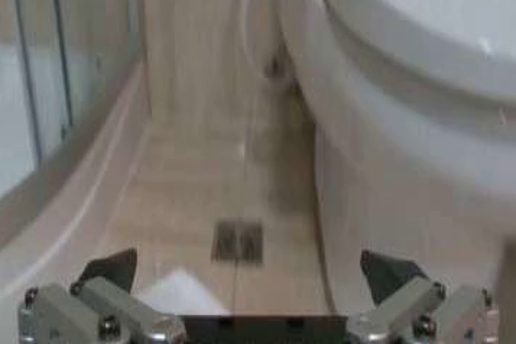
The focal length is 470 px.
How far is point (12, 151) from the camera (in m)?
0.95
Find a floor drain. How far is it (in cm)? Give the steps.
Position in the image: (237, 242)
Edge pixels: (213, 242), (263, 242)
Size in the image = 263 - 213 = 50 px
True size ~ 9.8 cm
Depth = focal length * true size / size in the image = 470 * 9.8 / 50 = 92.1 cm
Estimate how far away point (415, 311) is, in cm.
13.9
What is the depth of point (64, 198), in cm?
78.1
